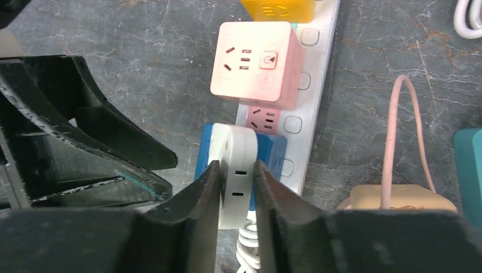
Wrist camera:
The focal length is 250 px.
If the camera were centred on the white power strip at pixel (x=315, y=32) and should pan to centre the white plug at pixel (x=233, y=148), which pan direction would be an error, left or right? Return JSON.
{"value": "right"}
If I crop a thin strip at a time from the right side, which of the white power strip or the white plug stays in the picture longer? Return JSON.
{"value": "the white plug"}
